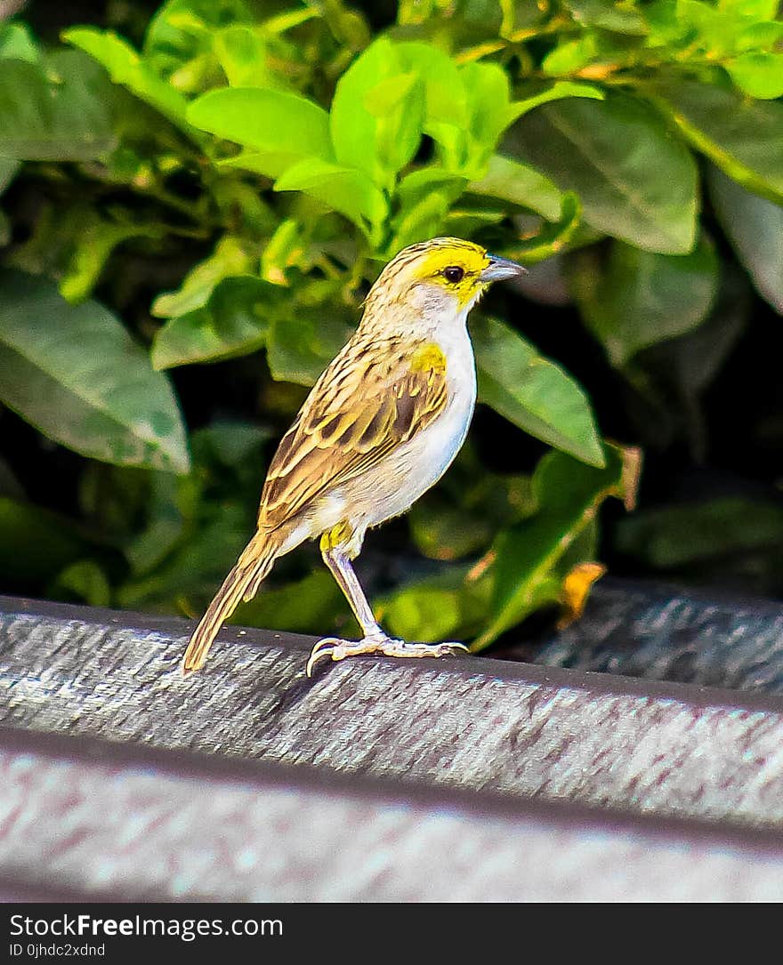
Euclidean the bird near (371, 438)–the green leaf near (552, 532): 9.5 cm.
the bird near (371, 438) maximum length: 11.4 cm.
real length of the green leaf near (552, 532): 6.4 cm.
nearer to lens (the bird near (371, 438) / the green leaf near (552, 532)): The bird.
